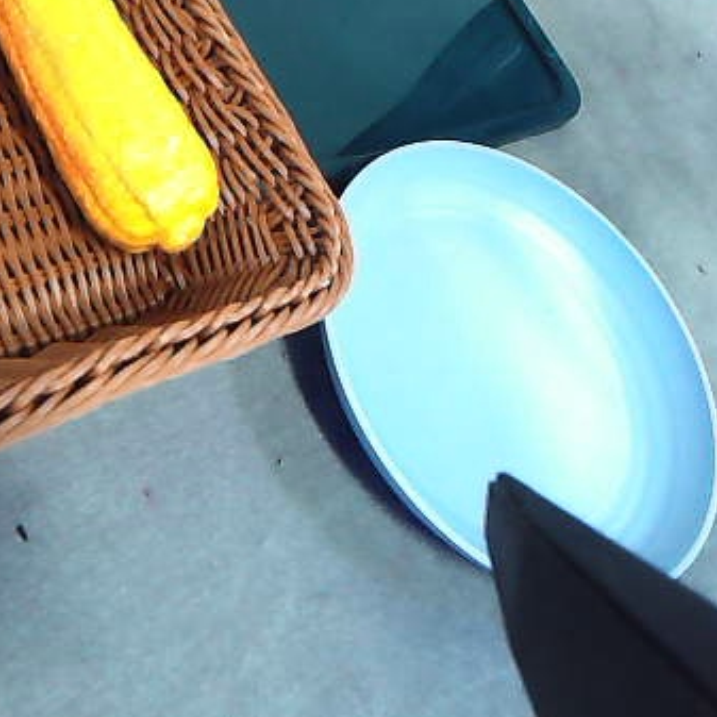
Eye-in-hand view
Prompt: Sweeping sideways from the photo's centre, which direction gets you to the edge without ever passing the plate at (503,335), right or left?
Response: left

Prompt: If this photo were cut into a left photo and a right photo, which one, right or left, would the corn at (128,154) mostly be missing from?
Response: right

